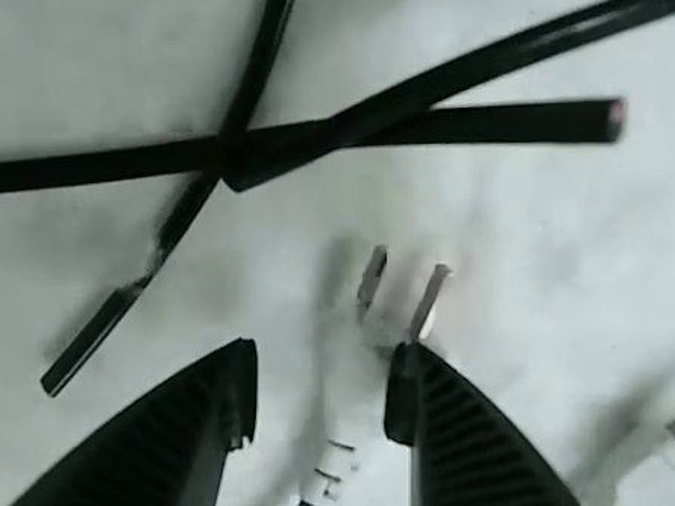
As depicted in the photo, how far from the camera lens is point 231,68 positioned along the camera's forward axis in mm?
121

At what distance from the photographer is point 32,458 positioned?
5.25 inches

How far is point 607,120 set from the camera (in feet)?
0.282

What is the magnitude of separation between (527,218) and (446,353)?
3.1 cm

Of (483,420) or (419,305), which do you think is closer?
(483,420)

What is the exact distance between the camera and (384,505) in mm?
146

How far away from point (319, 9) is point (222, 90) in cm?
2.2

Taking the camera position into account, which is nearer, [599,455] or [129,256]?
[129,256]

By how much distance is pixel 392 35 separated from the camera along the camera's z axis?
4.84 inches

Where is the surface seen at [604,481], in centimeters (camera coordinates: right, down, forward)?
(5.7, 4.9, 14.9)

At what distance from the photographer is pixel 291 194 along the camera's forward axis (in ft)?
0.418

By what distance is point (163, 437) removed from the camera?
0.102m

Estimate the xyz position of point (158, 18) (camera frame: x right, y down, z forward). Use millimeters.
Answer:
(-31, -40, 117)

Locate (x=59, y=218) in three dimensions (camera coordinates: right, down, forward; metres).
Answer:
(-0.051, -0.006, 0.123)

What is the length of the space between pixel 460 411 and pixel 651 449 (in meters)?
0.057

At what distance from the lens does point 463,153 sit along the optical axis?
13.0 centimetres

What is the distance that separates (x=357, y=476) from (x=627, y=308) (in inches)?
2.56

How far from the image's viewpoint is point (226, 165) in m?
0.123

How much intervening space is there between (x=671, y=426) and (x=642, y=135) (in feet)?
0.206

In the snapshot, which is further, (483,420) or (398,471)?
(398,471)
